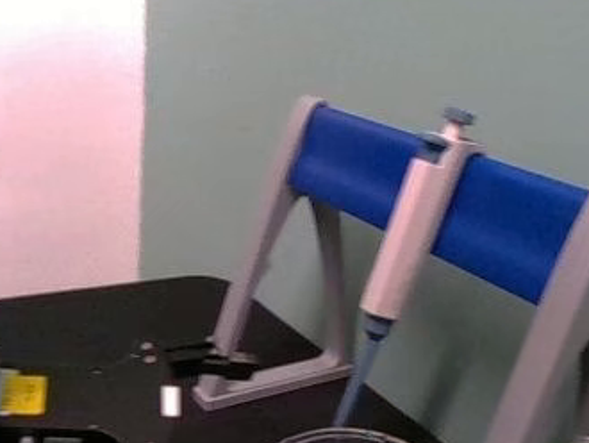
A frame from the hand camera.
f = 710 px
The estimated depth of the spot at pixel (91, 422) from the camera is 36 centimetres.
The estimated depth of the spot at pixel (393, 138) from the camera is 50 centimetres.
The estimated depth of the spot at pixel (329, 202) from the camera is 54 centimetres.
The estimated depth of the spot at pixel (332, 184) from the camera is 54 centimetres.
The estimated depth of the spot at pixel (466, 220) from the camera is 44 centimetres.
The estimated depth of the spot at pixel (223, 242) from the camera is 93 centimetres.
